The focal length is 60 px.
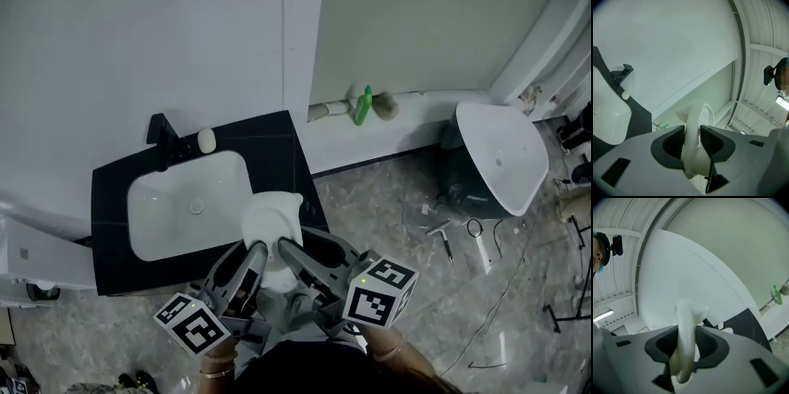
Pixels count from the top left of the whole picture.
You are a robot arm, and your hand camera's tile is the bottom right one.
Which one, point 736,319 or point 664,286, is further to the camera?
point 664,286

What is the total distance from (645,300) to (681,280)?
1.32m

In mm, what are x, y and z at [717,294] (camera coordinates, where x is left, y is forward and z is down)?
(-236, 481, -12)

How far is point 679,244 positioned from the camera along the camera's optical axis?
0.50 m

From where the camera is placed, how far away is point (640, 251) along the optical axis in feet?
2.76

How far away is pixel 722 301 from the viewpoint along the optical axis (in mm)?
476

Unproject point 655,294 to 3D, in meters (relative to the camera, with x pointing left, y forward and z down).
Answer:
(0.640, 0.940, -0.032)

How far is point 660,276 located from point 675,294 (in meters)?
0.36

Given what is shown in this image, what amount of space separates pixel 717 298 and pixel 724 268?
0.26 meters

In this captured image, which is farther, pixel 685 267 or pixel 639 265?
pixel 639 265

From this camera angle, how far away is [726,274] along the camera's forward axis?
15.94 inches

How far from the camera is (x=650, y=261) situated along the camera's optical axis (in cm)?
80.0

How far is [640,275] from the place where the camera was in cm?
113.6

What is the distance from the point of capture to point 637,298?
170.0 cm

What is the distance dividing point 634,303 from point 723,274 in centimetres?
273.5

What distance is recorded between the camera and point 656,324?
131.7 cm

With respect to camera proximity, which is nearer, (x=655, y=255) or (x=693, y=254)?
(x=693, y=254)
